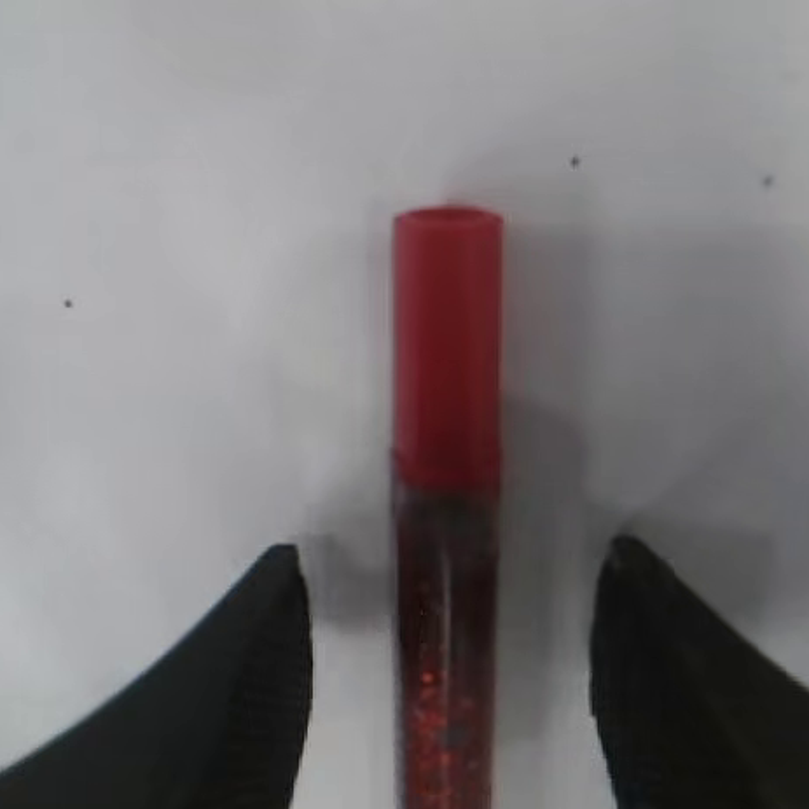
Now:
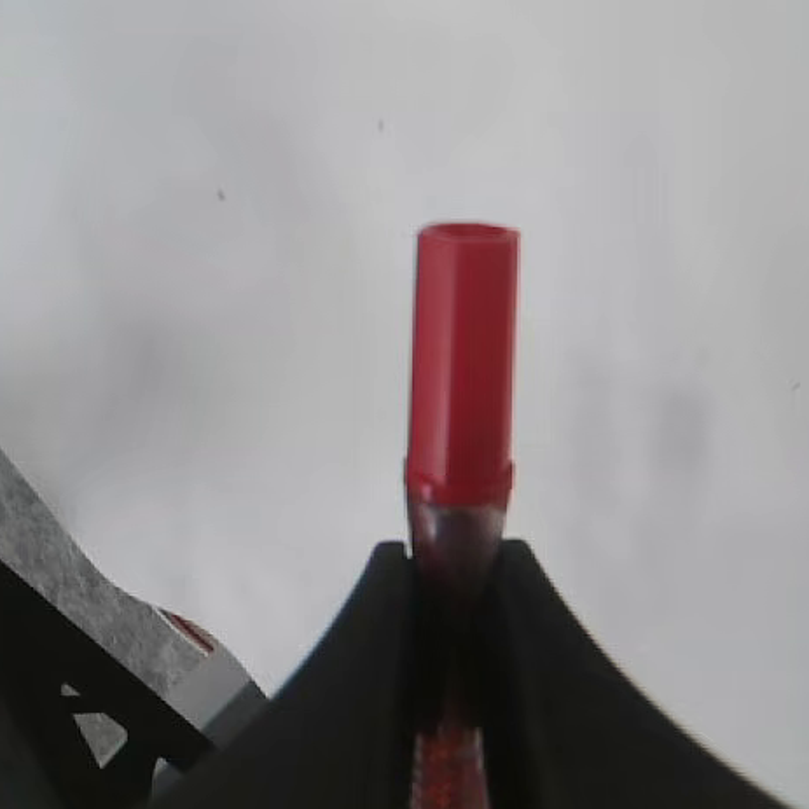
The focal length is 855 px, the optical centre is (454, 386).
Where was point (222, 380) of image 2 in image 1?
out of view
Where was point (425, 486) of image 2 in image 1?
moved
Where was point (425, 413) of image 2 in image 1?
moved
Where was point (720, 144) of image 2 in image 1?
out of view
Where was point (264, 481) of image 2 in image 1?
out of view
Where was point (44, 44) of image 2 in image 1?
out of view
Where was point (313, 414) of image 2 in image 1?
out of view
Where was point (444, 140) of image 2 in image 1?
out of view
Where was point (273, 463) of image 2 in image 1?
out of view
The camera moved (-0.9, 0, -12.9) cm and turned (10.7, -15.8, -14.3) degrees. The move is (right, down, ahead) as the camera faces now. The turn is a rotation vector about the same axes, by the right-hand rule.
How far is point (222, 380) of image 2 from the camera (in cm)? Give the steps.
Match in image 1: out of view, so can't triangulate
Depth by eye ≈ 29.2 cm
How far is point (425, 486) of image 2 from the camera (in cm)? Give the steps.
Match in image 1: it moved, so can't triangulate
Depth by eye ≈ 9.9 cm
